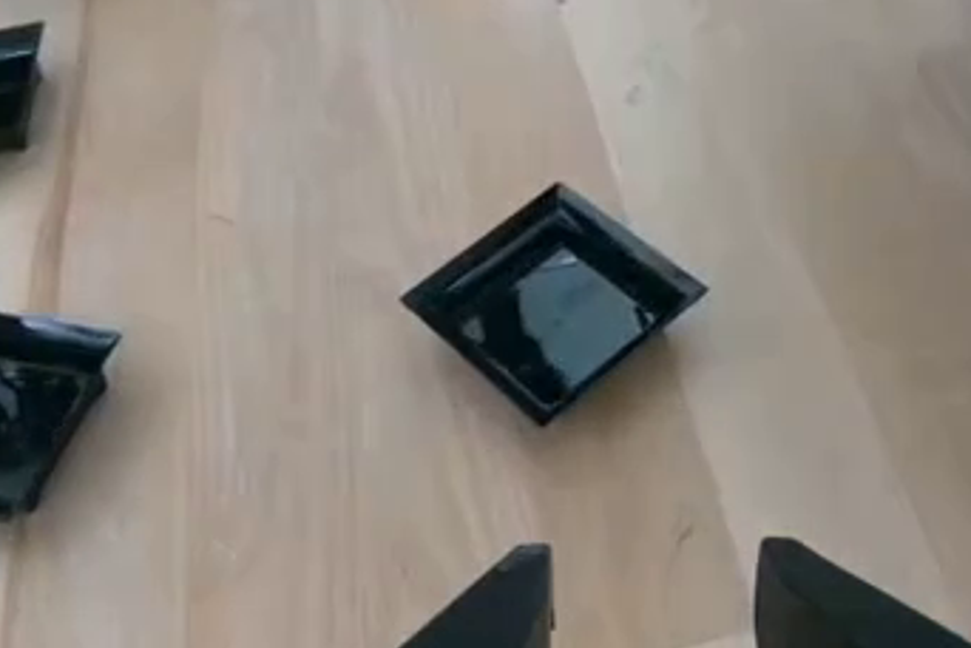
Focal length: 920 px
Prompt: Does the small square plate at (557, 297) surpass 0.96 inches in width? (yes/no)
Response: yes

